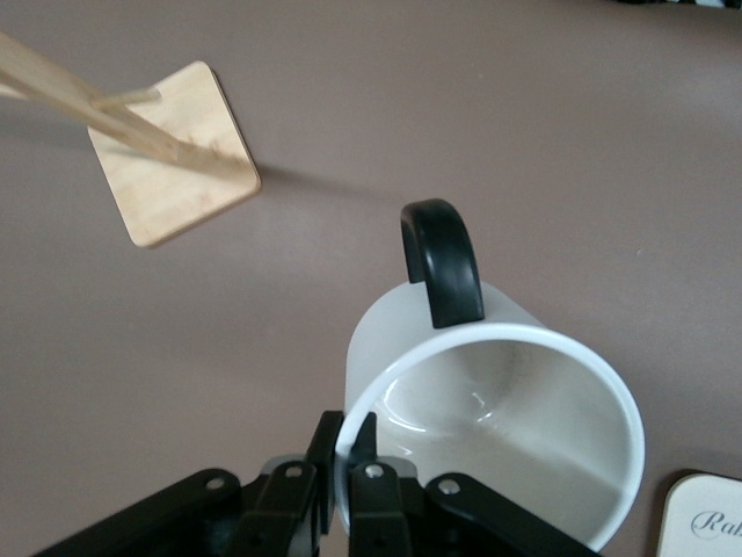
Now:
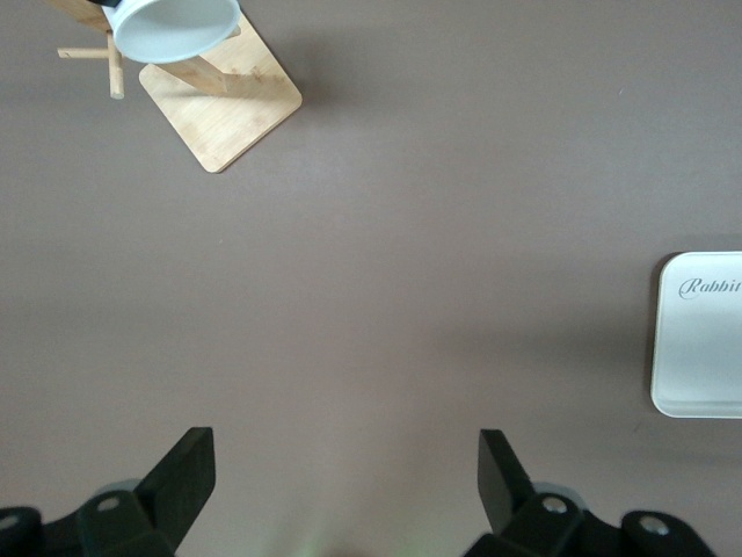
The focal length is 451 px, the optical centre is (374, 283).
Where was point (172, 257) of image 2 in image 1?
[71, 332]
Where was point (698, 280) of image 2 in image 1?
[719, 515]
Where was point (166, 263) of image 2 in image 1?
[62, 339]
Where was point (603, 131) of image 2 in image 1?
[613, 294]
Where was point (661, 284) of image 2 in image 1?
[668, 508]
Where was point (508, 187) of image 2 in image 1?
hidden
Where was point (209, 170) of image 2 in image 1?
[137, 242]
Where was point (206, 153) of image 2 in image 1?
[138, 223]
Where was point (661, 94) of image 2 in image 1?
[691, 264]
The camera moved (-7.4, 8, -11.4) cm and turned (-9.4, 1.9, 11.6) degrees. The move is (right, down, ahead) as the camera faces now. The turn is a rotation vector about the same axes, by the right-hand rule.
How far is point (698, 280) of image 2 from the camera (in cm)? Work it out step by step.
In image 1: (719, 515)
Lens distortion: small
With the camera's turn undone = (719, 515) rotated by (9.4, -1.9, -11.6) degrees = (707, 359)
Shift in y = 359 - 280 = 79 px
Pixels from centre = 359 - 283 = 76 px
Depth = (focal length * move down - pixels from centre * move ahead) / shift = (451 * 8 - 76 * (-11.4)) / 79 = (3608 - (-866.4)) / 79 = 4474.4 / 79 = 56.6 cm
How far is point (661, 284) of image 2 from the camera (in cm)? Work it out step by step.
In image 1: (668, 508)
Lens distortion: small
With the camera's turn undone = (668, 508) rotated by (9.4, -1.9, -11.6) degrees = (661, 363)
Shift in y = 363 - 284 = 79 px
Pixels from centre = 363 - 283 = 80 px
Depth = (focal length * move down - pixels from centre * move ahead) / shift = (451 * 8 - 80 * (-11.4)) / 79 = (3608 - (-912)) / 79 = 4520 / 79 = 57.2 cm
